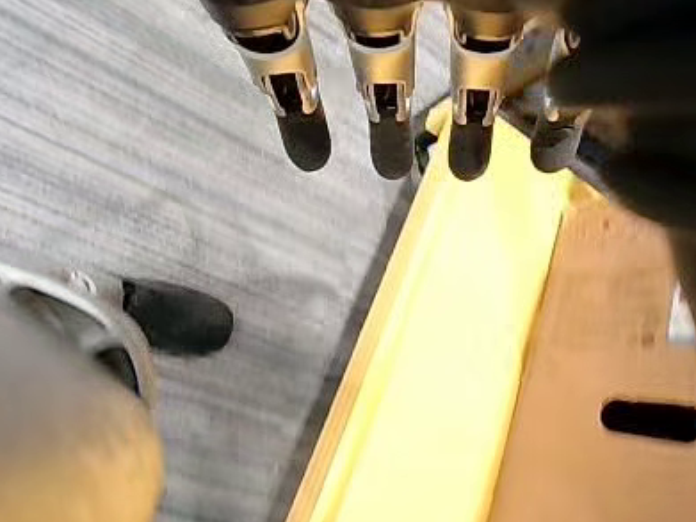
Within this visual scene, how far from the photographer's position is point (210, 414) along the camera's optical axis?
1.875 ft

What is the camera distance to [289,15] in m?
0.10

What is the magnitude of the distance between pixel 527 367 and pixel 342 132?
391 mm

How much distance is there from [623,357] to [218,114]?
49.9 cm

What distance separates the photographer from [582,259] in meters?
0.46

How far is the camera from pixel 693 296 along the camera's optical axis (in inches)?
2.16

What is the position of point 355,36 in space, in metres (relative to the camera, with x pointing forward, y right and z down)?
(0.125, 0.002, -0.052)

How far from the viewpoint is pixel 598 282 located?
0.43 metres

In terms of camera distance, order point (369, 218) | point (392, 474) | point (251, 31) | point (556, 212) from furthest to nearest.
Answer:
point (369, 218) > point (556, 212) > point (392, 474) > point (251, 31)

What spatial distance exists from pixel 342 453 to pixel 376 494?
39 millimetres

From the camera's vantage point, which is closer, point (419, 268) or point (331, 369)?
point (419, 268)

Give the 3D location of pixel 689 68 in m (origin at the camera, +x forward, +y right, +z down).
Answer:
(0.045, 0.031, -0.018)

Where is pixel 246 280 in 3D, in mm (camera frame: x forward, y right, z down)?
(617, -109, 22)

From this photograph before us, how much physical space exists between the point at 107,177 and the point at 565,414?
49.5 cm

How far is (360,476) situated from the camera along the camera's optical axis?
15.32 inches

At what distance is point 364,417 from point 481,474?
118mm

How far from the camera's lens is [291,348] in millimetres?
618

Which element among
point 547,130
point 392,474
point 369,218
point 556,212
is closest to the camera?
point 547,130

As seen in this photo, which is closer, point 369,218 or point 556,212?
point 556,212

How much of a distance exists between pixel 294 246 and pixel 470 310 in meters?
0.26

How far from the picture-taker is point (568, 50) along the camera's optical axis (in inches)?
2.49

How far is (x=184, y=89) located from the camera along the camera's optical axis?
626mm
